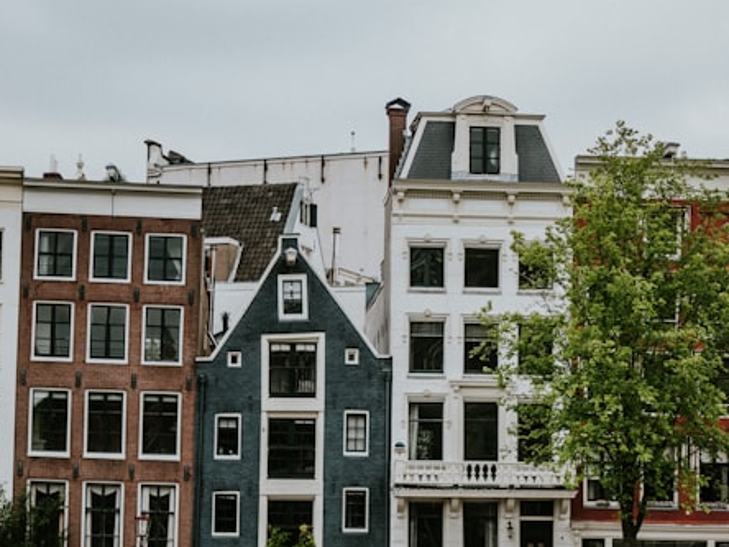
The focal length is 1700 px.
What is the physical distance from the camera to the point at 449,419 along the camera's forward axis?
60649 millimetres

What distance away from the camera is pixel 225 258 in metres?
73.1

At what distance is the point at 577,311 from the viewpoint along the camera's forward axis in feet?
176

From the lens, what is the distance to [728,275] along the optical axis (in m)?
53.7

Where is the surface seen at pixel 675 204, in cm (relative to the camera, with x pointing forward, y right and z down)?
(5846, 1080, -241)

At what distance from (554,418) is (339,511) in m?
10.9

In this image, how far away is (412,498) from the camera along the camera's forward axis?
59560 mm

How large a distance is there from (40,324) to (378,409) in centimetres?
1234

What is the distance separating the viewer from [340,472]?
60.5 meters

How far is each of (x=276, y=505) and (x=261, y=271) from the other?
57.9 feet

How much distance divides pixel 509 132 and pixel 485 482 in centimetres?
1309

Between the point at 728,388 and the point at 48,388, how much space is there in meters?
23.8

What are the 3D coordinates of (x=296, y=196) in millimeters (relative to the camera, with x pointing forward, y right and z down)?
(77482, -3055, -3480)

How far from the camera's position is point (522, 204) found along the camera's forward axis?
6191cm

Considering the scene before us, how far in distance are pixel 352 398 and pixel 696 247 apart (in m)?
14.2

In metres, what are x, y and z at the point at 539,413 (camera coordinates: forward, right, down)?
(53.53, 5.54, 4.43)

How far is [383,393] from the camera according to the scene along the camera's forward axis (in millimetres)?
61011

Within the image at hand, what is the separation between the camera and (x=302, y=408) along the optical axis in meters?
60.8
